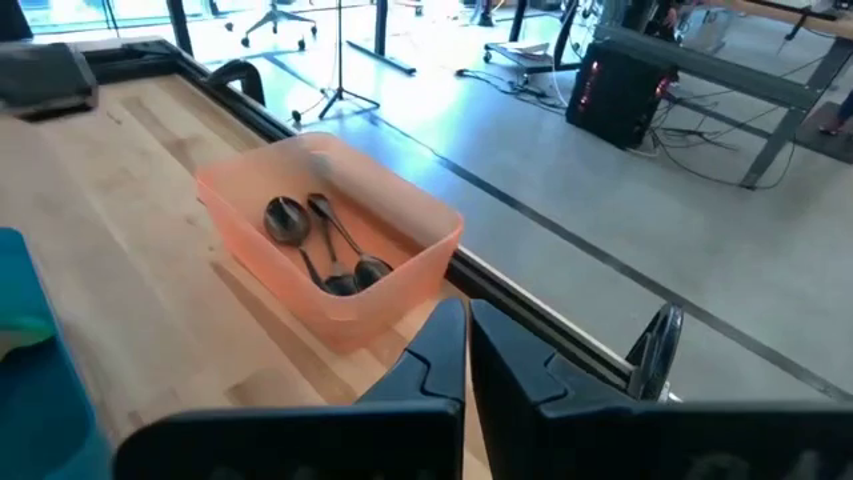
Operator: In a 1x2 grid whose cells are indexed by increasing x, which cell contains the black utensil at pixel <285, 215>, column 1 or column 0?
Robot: column 0
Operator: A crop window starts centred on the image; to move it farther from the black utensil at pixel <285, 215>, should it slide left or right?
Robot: right
